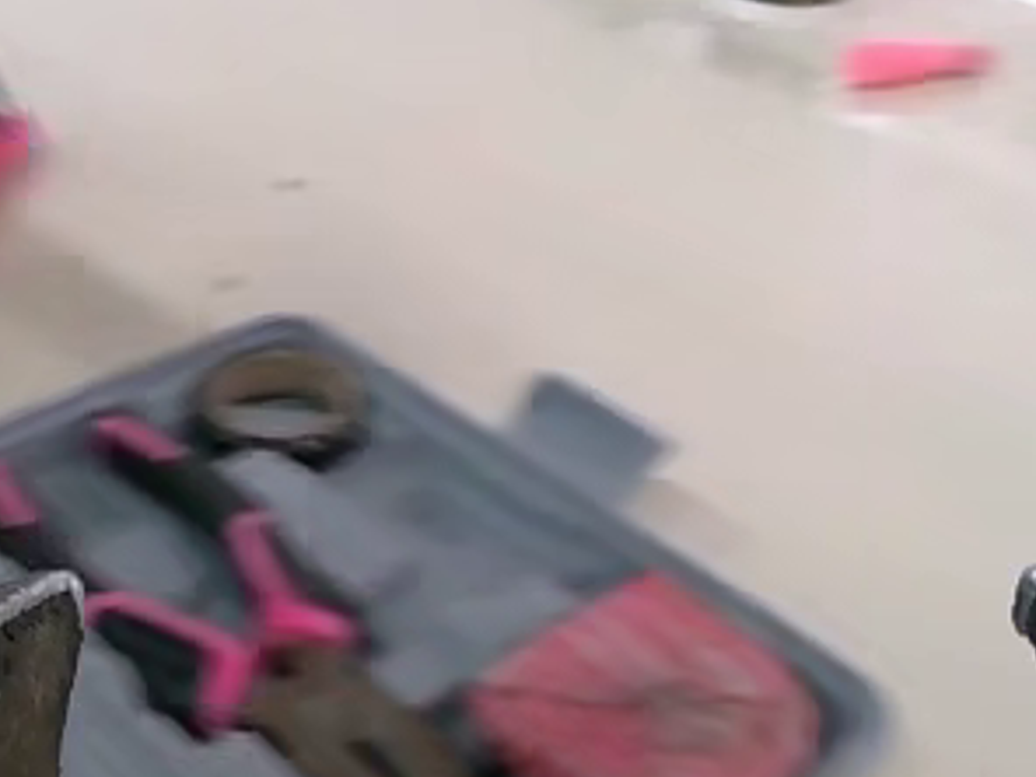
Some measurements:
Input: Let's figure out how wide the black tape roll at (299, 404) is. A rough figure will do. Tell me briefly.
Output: The true width of the black tape roll at (299, 404) is 4 cm.
